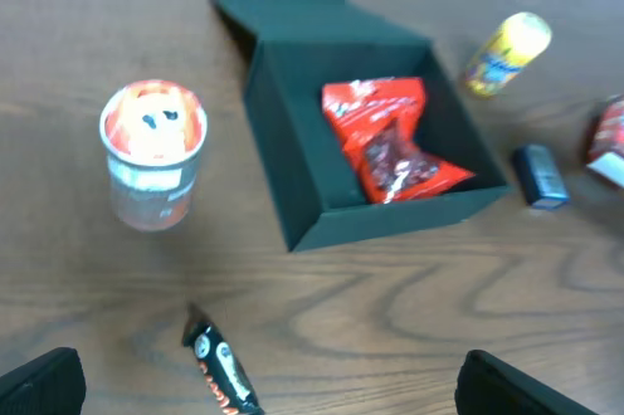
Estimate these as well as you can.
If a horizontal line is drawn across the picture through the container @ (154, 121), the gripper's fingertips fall below it.
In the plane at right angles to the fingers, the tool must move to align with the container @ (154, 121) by 8 cm left and 1 cm up.
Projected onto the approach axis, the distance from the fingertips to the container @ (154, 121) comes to 21 cm.
